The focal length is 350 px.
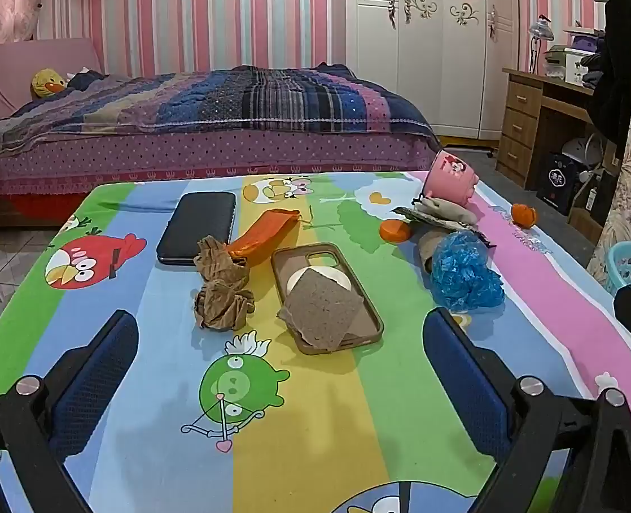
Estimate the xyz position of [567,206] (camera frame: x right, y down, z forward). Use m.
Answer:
(1.475, -0.233, 1.625)

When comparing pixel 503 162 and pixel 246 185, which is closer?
pixel 246 185

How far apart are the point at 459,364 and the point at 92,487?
0.746 feet

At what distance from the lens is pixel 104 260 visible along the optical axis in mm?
360

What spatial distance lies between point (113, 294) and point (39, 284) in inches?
4.25

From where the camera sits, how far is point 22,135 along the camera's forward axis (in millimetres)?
1005

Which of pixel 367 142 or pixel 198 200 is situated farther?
pixel 367 142

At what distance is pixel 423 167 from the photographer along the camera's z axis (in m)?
1.220

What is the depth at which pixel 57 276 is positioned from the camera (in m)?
0.323

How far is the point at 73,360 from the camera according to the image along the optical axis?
0.073 m

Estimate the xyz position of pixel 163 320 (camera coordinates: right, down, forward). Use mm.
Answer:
(-136, 61, 294)

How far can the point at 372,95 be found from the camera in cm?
120.7

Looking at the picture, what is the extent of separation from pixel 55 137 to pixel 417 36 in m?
2.444

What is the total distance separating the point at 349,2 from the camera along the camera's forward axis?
1986mm

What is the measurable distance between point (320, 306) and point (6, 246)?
65.01 inches

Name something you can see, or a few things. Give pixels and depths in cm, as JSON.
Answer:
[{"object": "brown phone case", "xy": [372, 328], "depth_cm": 29.9}, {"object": "cartoon-print table cloth", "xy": [166, 450], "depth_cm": 19.3}, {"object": "black phone", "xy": [197, 226], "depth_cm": 40.6}, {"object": "bed", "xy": [194, 122], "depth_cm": 108.6}, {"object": "crumpled blue plastic bag", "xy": [465, 274], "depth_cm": 30.2}, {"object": "orange wrapper", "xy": [264, 232], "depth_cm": 39.3}]

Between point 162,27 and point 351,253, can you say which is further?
point 162,27

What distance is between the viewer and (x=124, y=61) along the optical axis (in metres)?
2.453
